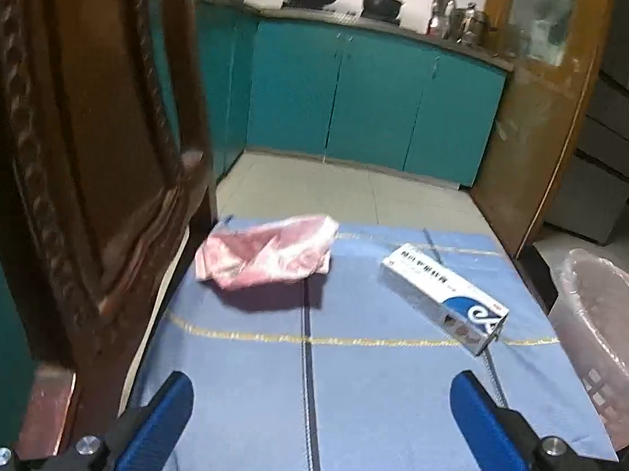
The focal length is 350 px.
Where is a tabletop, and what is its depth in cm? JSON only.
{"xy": [390, 426], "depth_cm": 25.8}
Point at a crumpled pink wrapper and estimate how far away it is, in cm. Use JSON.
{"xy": [269, 252], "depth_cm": 30.7}
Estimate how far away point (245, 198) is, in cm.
135.6
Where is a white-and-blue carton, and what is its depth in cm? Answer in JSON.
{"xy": [446, 302], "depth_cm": 31.3}
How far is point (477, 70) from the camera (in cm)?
131.9
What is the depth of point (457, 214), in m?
1.564
